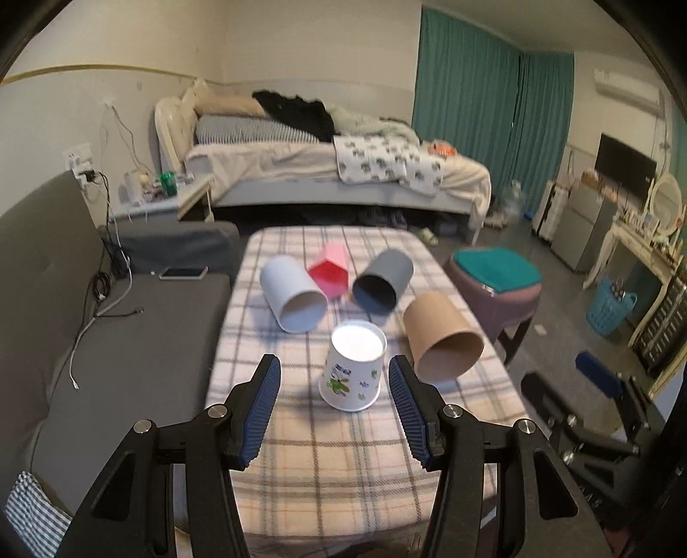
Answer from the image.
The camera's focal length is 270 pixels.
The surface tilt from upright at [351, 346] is 86 deg.
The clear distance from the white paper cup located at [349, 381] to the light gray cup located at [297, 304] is 7.9 centimetres.
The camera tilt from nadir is 55 deg.
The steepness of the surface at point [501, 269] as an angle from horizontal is 2 deg.
